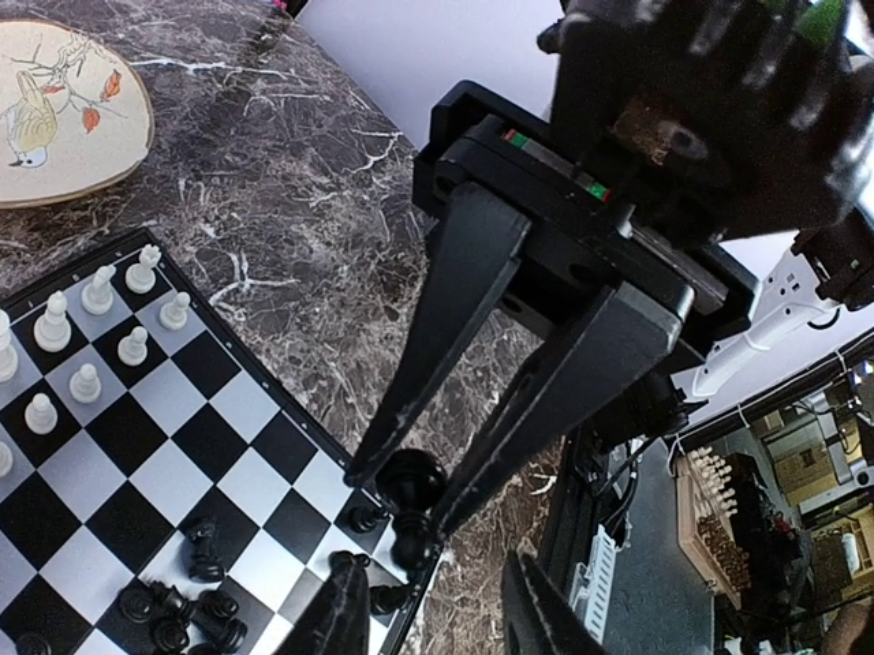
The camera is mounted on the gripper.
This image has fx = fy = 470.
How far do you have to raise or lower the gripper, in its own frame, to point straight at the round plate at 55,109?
5.2 in up

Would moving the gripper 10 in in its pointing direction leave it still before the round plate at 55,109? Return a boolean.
False

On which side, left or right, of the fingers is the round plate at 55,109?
Left

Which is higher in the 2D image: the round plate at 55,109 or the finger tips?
The round plate at 55,109

